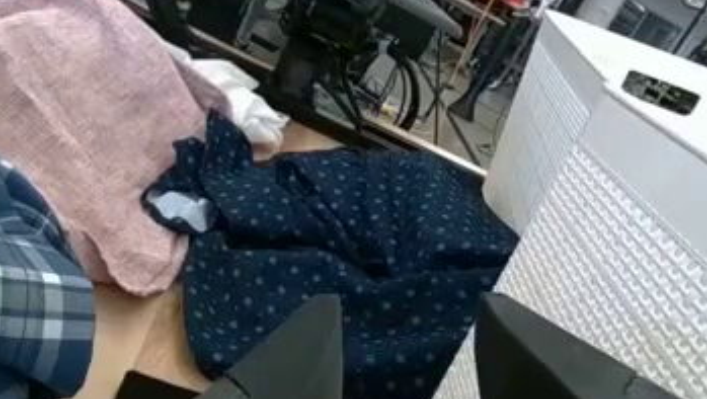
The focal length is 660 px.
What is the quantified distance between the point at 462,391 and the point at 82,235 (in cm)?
23.7

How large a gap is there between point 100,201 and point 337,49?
389mm

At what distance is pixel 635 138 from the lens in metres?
0.215

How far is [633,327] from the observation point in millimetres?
183

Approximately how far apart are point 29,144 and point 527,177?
331 mm

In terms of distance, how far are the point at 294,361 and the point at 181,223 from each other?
357 millimetres

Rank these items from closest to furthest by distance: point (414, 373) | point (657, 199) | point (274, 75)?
point (657, 199) → point (414, 373) → point (274, 75)

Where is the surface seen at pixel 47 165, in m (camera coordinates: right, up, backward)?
(-0.185, 0.021, -0.389)

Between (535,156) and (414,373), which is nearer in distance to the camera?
(414,373)

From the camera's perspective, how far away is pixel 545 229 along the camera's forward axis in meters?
0.251

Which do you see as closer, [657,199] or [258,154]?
[657,199]

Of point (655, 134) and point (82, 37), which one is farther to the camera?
point (82, 37)

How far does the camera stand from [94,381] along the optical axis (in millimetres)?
290

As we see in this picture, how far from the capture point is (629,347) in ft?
0.591

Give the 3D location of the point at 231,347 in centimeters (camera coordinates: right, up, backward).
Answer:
(-6.5, -7.9, -34.4)

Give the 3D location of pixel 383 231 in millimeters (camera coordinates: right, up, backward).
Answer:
(21, -22, -447)

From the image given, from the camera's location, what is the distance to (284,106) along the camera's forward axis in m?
0.738

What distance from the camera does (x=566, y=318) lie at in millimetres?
214

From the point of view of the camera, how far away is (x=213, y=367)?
331 millimetres

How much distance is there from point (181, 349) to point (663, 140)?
9.76 inches

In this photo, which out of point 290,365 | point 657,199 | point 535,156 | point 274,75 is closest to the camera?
point 290,365

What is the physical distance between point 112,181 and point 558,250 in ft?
1.013

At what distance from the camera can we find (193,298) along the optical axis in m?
0.361
